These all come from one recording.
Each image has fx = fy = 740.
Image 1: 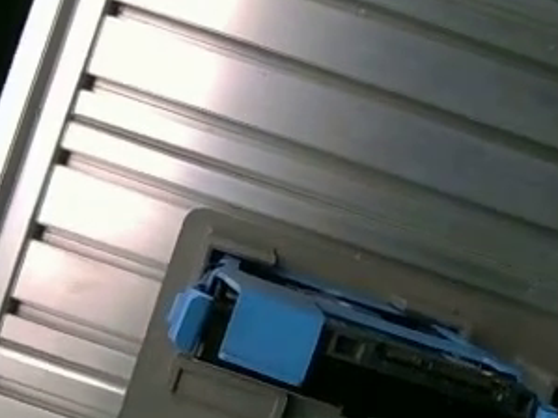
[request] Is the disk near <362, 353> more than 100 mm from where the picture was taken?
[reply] yes
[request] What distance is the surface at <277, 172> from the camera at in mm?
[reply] around 372 mm
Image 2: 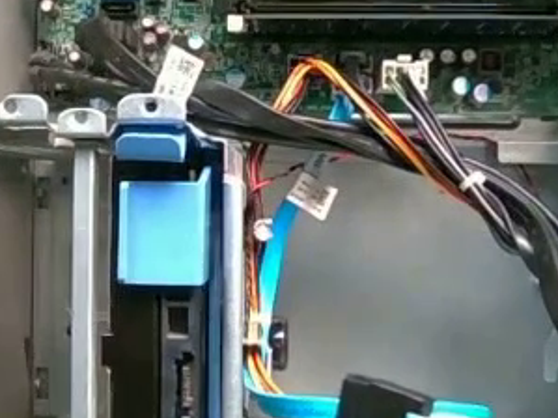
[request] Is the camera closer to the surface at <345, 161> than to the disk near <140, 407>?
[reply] no
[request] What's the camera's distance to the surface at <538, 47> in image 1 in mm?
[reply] around 374 mm
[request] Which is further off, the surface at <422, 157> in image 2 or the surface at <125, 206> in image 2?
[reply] the surface at <422, 157> in image 2
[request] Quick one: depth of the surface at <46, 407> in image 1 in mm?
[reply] around 372 mm
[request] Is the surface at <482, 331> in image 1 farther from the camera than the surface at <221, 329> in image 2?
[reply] yes
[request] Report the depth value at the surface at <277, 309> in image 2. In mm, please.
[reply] around 345 mm
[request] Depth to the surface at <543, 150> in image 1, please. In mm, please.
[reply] around 376 mm
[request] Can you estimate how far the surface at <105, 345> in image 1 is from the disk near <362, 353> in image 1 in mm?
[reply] around 190 mm
